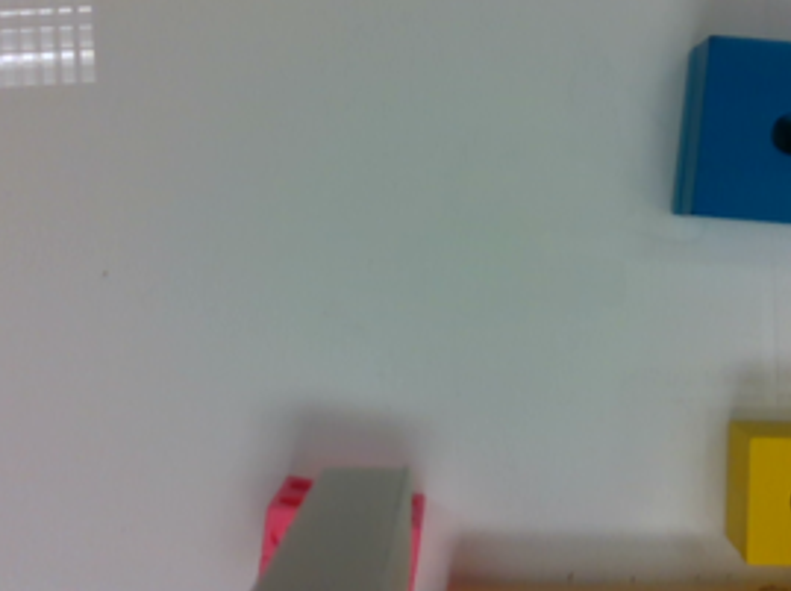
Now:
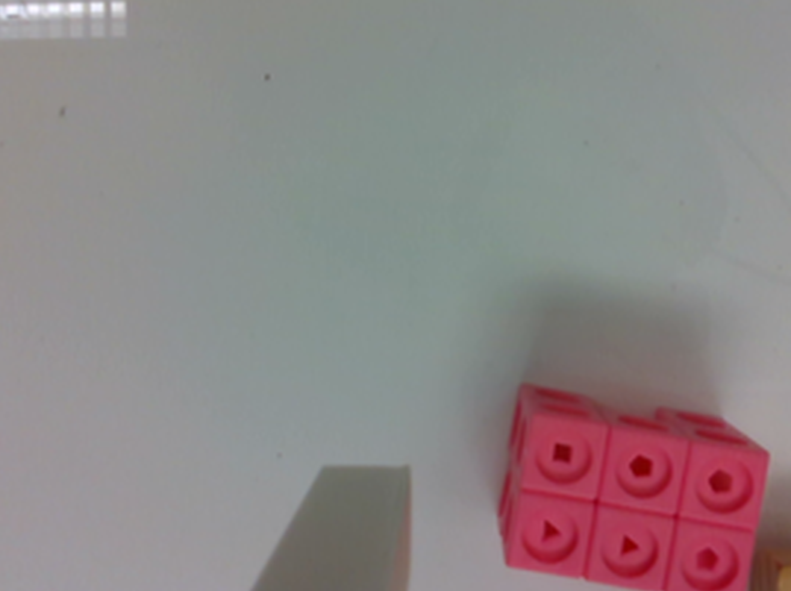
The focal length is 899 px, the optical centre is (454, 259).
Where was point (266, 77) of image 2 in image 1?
[103, 276]
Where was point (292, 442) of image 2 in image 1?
[129, 523]
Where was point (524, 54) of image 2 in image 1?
[279, 256]
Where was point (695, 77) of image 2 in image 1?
[395, 270]
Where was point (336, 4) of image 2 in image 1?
[150, 226]
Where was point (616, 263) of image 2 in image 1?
[346, 395]
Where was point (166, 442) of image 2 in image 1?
[43, 525]
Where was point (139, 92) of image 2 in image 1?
[17, 289]
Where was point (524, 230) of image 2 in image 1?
[283, 375]
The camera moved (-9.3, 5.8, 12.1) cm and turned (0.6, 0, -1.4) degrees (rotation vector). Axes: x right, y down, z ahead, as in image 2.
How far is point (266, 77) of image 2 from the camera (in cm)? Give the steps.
Same point in image 1: (103, 276)
Lens distortion: small
With the camera's turn undone = (103, 276) rotated by (-0.6, 0, 1.4) degrees = (103, 277)
Disparity in y = 277 − 77 = 200 px
Pixels from centre = 277 − 259 = 18 px
Depth = (focal length × move down − pixels from centre × move ahead) ÷ disparity = (899 × 5.8 − 18 × 12.1) ÷ 200 = (5214.2 − 217.8) ÷ 200 = 4996.4 ÷ 200 = 25.0 cm
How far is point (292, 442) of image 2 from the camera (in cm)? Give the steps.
Same point in image 1: (129, 523)
Lens distortion: small
With the camera's turn undone = (129, 523) rotated by (-0.6, 0, 1.4) degrees = (122, 525)
Disparity in x = 122 − 292 = -170 px
Pixels from centre = 122 − 454 = -332 px
Depth = (focal length × move right − pixels from centre × move ahead) ÷ disparity = (899 × (-9.3) − (-332) × 12.1) ÷ (-170) = (-8360.7 − (-4017.2)) ÷ (-170) = -4343.5 ÷ (-170) = 25.6 cm
